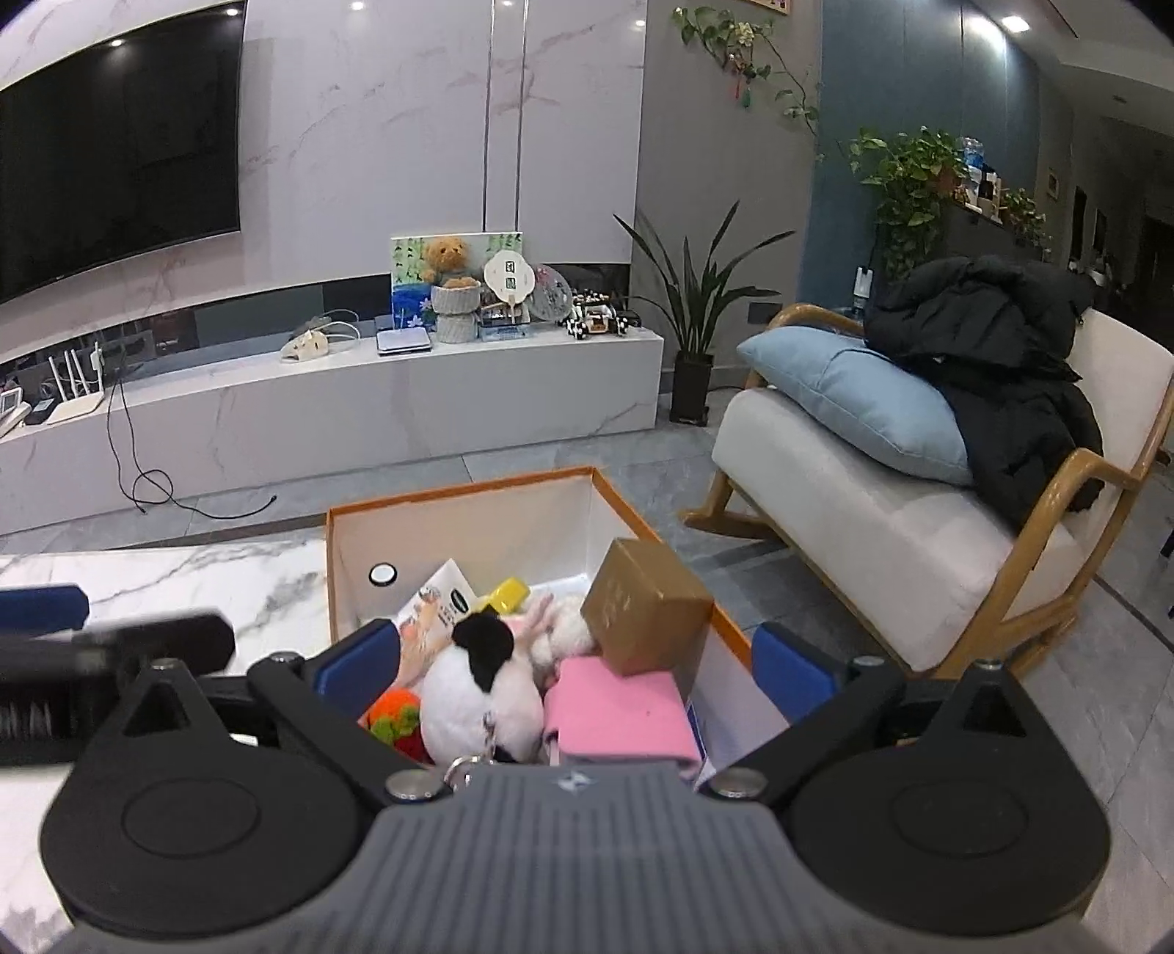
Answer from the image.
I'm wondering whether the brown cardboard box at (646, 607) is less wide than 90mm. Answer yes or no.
Yes
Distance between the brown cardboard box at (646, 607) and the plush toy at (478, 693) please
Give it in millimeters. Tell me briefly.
Around 97mm, point to point.
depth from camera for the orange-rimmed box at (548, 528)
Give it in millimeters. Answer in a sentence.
I'd say 445mm.
